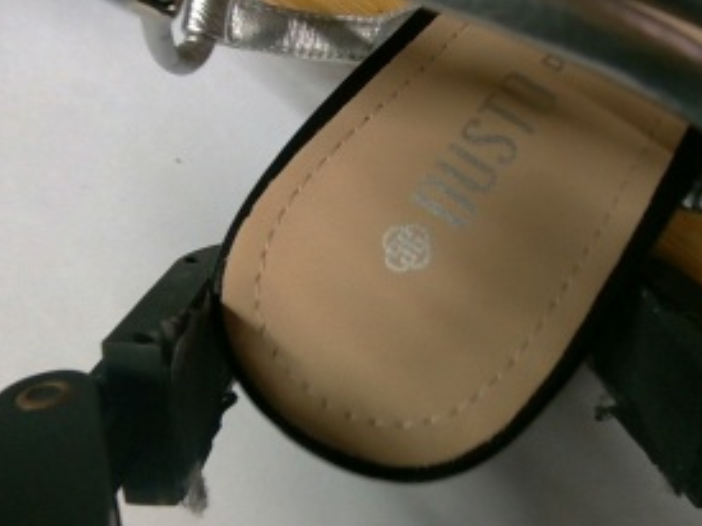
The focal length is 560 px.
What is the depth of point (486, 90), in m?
0.076
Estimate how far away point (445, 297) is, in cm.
7.3
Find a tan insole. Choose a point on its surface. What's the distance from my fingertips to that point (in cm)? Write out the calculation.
Where the fingertips would meet: pixel (408, 277), depth ≈ 11.2 cm
Tan insole: pixel (435, 236), depth ≈ 7.4 cm
Forward = object depth − fingertip depth = 7.4 − 11.2 = -3.8 cm
Right of the fingertips ≈ 0.1 cm
Down from the fingertips ≈ -0.8 cm
Total distance = √(forward² + right² + down²) = √((-3.8)² + 0.1² + (-0.8)²) = 3.9 cm
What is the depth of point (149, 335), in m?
0.067
